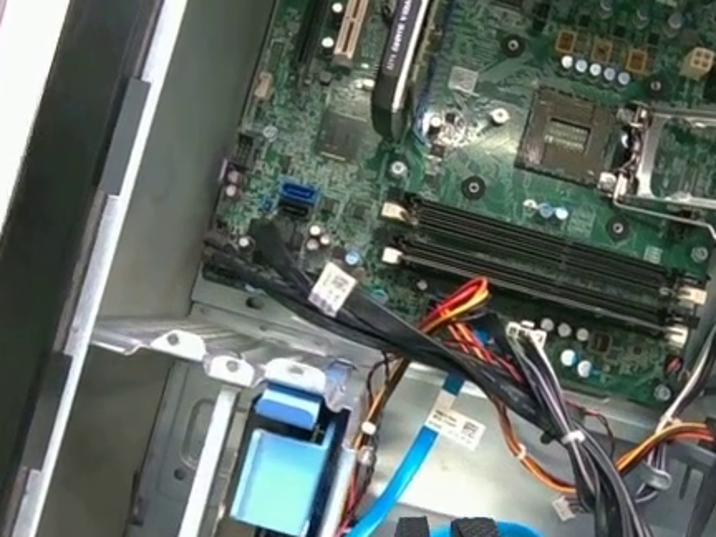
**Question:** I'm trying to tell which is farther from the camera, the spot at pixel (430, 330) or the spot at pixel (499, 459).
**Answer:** The spot at pixel (499, 459)

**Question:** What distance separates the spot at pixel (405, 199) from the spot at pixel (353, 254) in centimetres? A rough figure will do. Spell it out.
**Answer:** Four centimetres

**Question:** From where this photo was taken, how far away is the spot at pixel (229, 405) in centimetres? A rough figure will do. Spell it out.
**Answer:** Nineteen centimetres

